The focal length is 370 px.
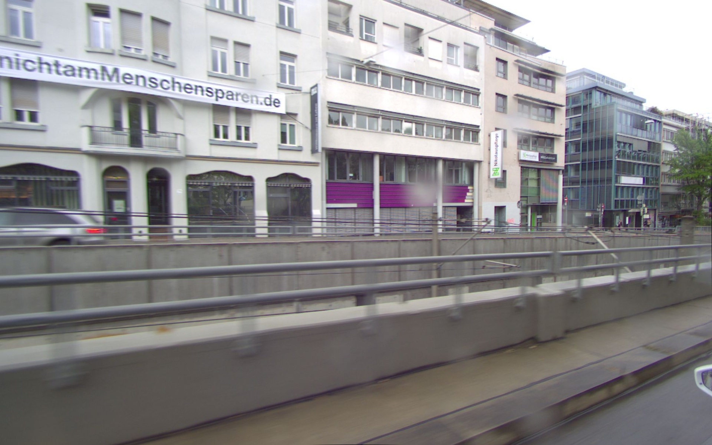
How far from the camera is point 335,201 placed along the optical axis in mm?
25545

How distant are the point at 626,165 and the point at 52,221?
59.6m

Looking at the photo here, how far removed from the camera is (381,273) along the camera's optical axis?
1297 centimetres

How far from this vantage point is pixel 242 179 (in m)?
21.1

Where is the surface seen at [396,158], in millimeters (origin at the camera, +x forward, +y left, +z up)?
(29321, -3035, 5106)

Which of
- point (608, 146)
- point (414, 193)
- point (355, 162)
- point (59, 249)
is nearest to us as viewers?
point (59, 249)

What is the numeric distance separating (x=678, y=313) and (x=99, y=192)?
70.0ft

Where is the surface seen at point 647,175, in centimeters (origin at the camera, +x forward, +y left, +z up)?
(5287, -4178, 683)

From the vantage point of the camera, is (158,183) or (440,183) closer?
(158,183)

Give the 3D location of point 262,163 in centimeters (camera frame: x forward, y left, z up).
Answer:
(2183, 576, 353)

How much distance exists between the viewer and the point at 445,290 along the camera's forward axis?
578 inches

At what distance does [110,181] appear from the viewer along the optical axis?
58.9ft

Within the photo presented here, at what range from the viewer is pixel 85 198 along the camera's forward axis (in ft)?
56.5

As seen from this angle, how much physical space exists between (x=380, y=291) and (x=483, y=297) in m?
5.48

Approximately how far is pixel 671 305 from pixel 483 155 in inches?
1113

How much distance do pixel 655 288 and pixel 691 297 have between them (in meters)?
1.10

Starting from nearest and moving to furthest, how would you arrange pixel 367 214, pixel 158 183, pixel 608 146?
pixel 158 183
pixel 367 214
pixel 608 146

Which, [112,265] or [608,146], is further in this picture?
[608,146]

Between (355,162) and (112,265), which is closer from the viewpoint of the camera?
(112,265)

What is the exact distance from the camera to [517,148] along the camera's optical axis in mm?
35144

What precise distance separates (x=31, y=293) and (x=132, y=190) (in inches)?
443

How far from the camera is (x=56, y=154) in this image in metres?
16.7

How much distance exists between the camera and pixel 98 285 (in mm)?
8734
